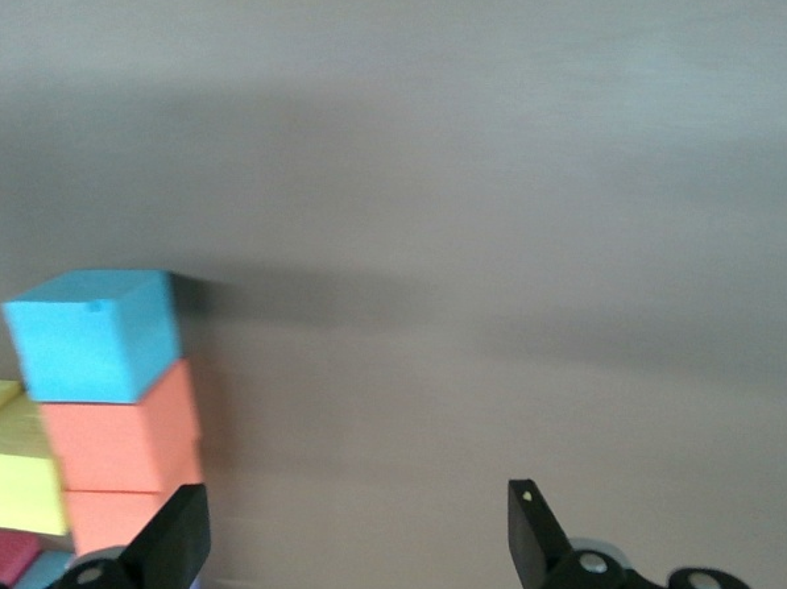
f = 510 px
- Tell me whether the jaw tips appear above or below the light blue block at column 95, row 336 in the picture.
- The jaw tips appear below the light blue block at column 95, row 336 in the picture.
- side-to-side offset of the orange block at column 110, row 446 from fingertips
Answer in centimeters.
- That's 15 cm left.
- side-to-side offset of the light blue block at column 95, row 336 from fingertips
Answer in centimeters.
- That's 15 cm left.
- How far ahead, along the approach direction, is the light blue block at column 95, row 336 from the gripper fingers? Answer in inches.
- About 4 in along the axis.
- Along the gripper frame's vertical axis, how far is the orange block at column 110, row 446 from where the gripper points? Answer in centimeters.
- Move the gripper 4 cm down.
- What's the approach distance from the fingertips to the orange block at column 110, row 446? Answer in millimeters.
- Still 125 mm.
